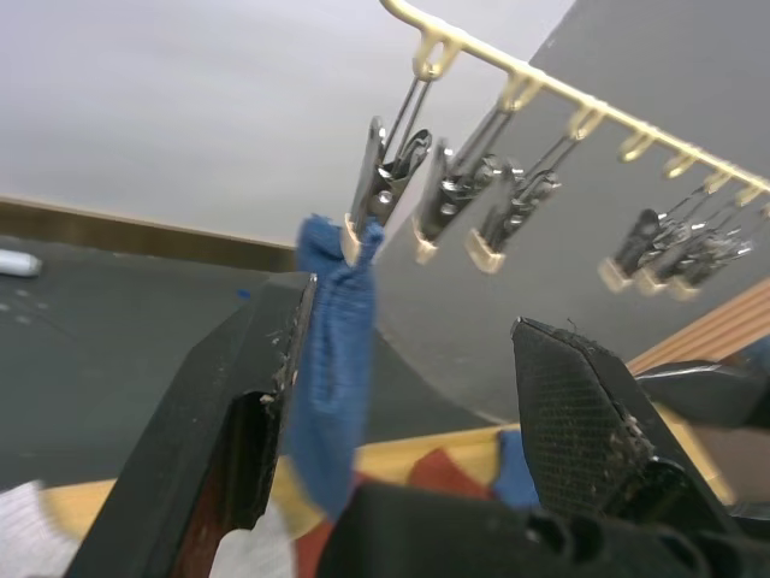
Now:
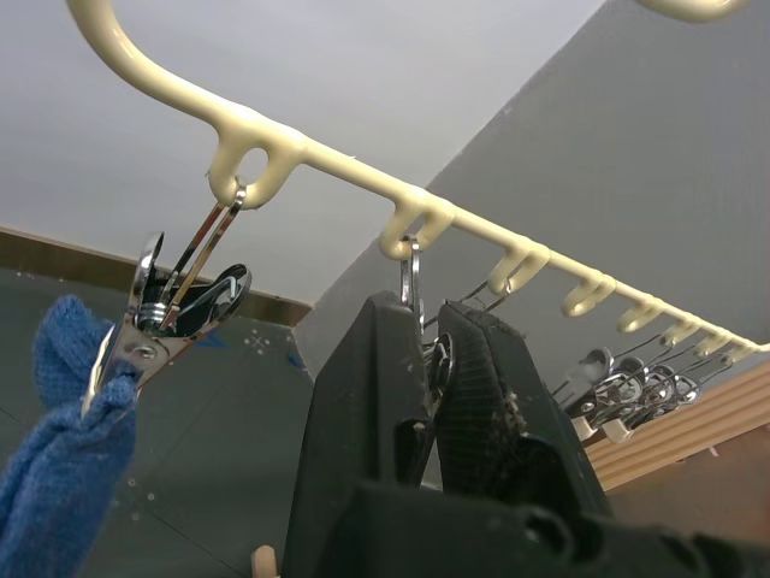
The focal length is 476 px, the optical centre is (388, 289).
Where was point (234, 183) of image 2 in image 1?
moved
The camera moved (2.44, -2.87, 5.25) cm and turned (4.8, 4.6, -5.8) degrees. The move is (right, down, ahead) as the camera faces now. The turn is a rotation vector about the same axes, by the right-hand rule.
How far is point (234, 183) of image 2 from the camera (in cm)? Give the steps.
In image 1: it moved, so can't triangulate
Depth by eye ≈ 10.9 cm
